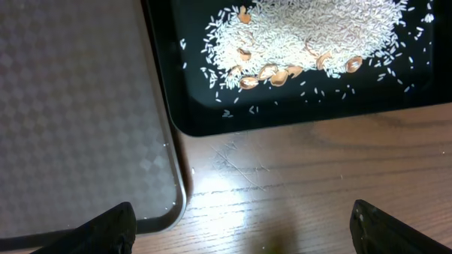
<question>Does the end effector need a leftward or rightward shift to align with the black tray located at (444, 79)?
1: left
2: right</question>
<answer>2</answer>
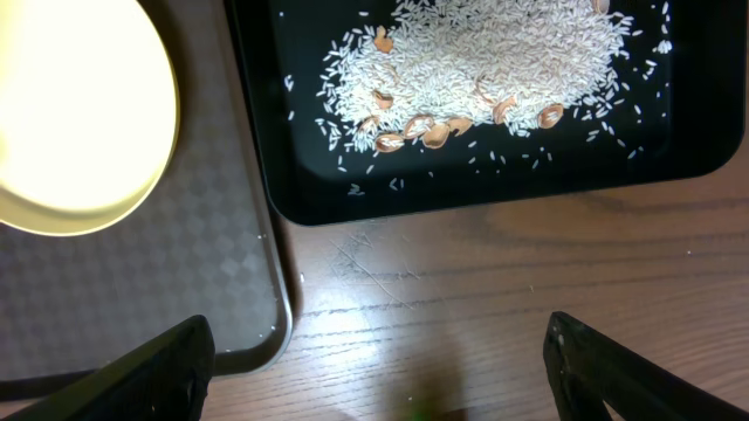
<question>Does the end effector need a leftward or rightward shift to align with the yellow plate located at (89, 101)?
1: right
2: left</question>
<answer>2</answer>
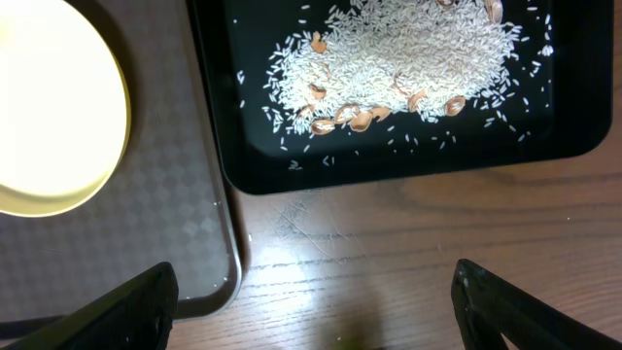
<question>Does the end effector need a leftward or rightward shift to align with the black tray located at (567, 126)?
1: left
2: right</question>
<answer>2</answer>
